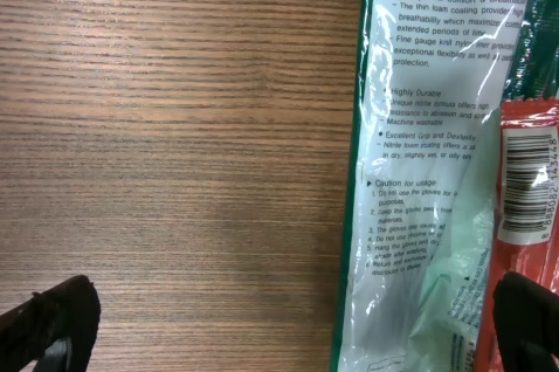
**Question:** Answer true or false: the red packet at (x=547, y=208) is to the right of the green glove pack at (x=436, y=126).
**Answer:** true

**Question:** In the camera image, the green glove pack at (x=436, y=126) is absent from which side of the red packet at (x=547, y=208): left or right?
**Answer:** right

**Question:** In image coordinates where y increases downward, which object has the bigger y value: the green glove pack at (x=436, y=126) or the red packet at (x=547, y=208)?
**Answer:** the red packet

